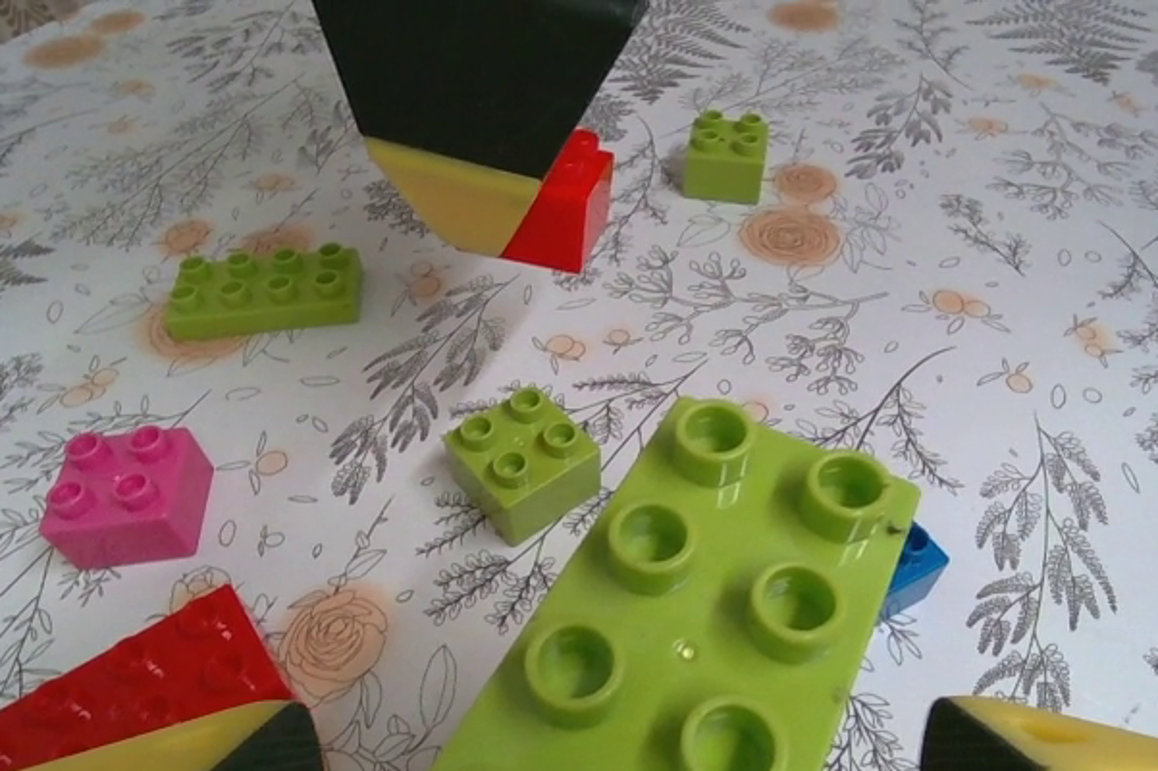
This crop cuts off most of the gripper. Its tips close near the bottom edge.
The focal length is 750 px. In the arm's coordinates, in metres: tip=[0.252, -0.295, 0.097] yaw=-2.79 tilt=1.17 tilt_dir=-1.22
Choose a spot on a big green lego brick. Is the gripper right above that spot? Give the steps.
Big green lego brick: pixel (677, 654)
Going straight down, the gripper lands at: (620, 736)
Error right in the image ≈ 0.007 m
Error up in the image ≈ 0.011 m
Image right, in the arm's axes = (cos(yaw), sin(yaw)) = (cos(-2.79), sin(-2.79)) = (-0.939, -0.344)
Image up, in the arm's axes = (-sin(yaw), cos(yaw)) = (0.344, -0.939)
Move = error right × image right + error up × image up = 0.007 × (-0.939, -0.344) + 0.011 × (0.344, -0.939) = (-0.003, -0.013) m
New position = tip + move = (0.252, -0.295) + (-0.003, -0.013) = (0.249, -0.308) m
Distance to move = √((-0.003)² + (-0.013)²) = 0.013 m
Lined up (within 0.02 m)? 0.013 < 0.02, so yes
